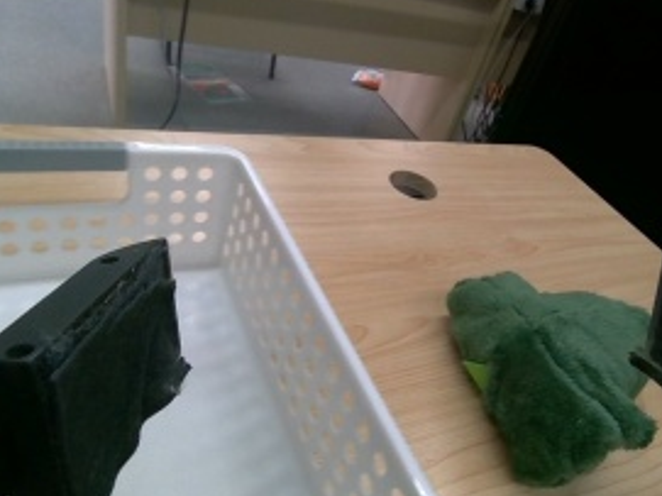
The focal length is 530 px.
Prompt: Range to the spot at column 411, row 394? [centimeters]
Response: ~32.0 cm

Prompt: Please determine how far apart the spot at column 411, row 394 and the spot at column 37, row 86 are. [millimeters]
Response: ~1933 mm

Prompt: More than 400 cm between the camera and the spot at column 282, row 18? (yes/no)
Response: no

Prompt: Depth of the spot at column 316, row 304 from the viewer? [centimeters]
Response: ~24.4 cm

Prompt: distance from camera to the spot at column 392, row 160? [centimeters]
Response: ~55.3 cm

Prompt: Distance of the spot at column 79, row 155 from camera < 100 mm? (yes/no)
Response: no

